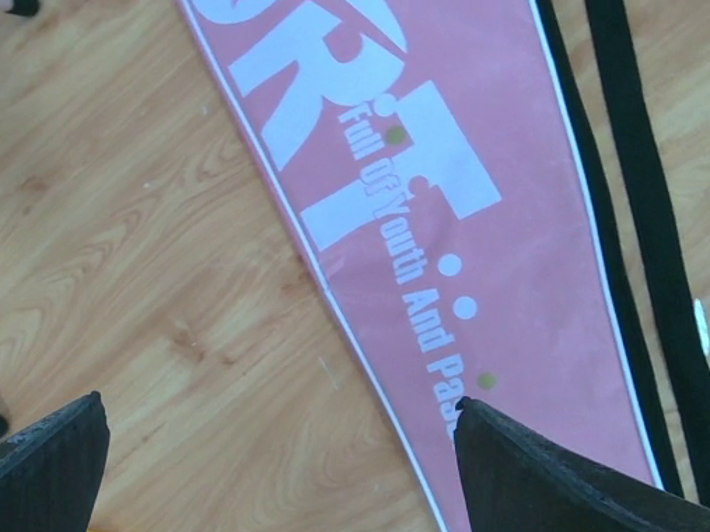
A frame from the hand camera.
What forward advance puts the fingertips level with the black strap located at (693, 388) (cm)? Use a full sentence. The gripper's remaining advance to be level with the black strap located at (693, 388) is 9 cm.
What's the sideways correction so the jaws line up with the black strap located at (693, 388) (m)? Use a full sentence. With respect to the gripper tips, the lateral displacement of the black strap located at (693, 388) is 0.20 m right.
